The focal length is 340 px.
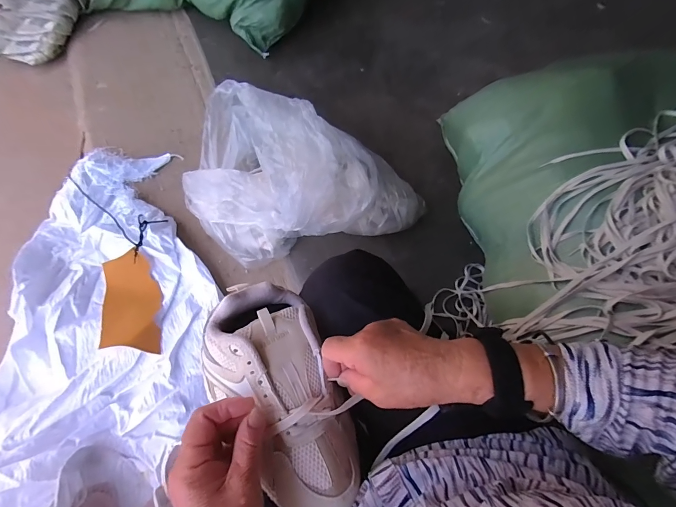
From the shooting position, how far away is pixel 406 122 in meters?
1.02

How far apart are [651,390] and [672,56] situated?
34.51 inches

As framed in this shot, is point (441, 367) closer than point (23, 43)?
Yes

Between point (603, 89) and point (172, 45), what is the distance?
1.23 m

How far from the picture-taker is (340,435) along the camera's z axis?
13.07 inches

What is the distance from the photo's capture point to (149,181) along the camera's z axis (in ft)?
3.01

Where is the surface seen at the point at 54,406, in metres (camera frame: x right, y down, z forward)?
(-0.554, 0.299, 0.657)

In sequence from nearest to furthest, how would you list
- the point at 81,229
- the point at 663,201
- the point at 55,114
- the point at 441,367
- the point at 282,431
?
1. the point at 441,367
2. the point at 282,431
3. the point at 663,201
4. the point at 81,229
5. the point at 55,114

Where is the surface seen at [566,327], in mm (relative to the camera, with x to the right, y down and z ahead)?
(365, 119, 537)

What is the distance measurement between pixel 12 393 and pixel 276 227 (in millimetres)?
670

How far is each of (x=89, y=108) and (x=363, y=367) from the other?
119.7 centimetres

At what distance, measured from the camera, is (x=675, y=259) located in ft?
1.53

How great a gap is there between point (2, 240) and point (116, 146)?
398 mm

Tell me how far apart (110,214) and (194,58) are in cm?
61.4

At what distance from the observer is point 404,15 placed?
117.8 centimetres

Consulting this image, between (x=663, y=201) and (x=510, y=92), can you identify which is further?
(x=510, y=92)

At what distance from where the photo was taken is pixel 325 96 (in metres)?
1.04

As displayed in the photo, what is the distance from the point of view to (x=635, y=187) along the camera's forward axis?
0.52 m

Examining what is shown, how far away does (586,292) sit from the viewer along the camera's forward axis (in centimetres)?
52.7

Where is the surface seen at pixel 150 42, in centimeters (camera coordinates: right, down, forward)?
(-62.9, -70.9, 113.1)

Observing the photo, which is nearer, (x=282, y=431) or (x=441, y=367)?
(x=441, y=367)

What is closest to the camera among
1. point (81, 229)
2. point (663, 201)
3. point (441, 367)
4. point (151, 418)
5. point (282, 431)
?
point (441, 367)

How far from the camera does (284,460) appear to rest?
0.999 ft
